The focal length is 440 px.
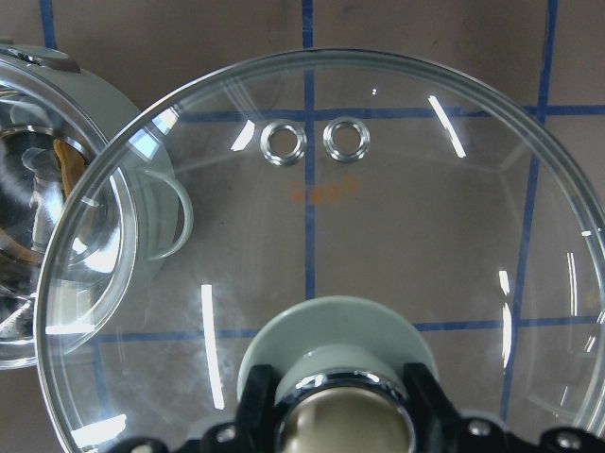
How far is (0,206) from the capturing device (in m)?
0.405

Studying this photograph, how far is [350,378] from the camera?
4.97 inches

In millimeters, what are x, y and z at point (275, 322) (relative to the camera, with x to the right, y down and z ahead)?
(-12, 37, 162)

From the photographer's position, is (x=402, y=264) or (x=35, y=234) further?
(x=402, y=264)

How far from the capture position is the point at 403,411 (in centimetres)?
12.4

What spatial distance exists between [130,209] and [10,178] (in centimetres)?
12.9

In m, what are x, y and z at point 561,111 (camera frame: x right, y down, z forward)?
(0.258, -0.114, 0.442)

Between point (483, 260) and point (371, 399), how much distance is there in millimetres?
424

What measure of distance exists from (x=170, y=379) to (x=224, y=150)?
0.237 meters

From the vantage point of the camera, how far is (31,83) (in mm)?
296

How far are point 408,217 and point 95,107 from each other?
0.328 m

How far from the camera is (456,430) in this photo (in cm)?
10.6

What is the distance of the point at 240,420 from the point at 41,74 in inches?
11.61

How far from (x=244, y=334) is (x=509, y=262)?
31.1 centimetres

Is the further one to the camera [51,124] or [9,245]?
[9,245]

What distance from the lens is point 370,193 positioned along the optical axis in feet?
1.583

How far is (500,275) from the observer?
51.3 centimetres

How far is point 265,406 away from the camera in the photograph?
12.3cm

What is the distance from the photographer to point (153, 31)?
40.8 cm

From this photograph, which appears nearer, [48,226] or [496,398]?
[48,226]

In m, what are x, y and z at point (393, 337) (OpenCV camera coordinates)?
(0.030, 0.040, 0.153)

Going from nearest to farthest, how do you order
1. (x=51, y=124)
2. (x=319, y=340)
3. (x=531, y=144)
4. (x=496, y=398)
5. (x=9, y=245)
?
(x=319, y=340) < (x=531, y=144) < (x=51, y=124) < (x=9, y=245) < (x=496, y=398)

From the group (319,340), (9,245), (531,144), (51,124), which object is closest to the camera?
(319,340)
